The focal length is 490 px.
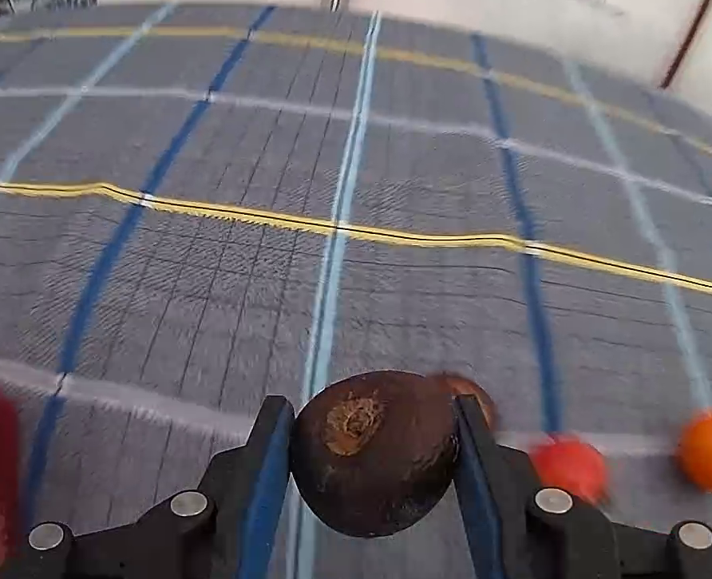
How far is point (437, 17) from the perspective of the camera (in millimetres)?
553

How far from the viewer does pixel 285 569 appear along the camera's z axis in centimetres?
14.5

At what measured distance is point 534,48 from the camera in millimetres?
468

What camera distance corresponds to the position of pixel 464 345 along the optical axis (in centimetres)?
21.3

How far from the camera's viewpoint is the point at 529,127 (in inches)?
13.58

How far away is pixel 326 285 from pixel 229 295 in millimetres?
44

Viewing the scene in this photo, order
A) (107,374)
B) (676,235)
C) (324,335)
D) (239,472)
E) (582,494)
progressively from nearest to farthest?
1. (239,472)
2. (582,494)
3. (107,374)
4. (324,335)
5. (676,235)

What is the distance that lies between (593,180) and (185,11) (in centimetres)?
39.6

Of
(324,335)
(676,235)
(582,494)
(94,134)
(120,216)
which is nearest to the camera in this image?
(582,494)

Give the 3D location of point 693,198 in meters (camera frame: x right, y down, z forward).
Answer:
(0.280, -0.075, 0.335)

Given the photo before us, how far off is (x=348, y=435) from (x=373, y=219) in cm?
16.6

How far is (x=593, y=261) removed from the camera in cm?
26.1

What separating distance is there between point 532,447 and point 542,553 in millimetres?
130

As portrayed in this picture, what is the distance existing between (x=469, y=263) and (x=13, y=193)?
0.845 feet

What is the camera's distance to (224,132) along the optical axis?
283 millimetres

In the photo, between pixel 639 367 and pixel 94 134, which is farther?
pixel 94 134

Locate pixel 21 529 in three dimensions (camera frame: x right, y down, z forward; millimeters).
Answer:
(-120, 86, 131)

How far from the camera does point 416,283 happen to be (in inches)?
9.09

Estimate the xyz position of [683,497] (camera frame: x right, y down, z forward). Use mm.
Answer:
(150, 97, 175)

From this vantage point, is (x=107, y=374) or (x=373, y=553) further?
(x=107, y=374)

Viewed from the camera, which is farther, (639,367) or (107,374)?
(639,367)

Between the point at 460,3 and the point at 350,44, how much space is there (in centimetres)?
25.1

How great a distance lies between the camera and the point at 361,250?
0.238 meters
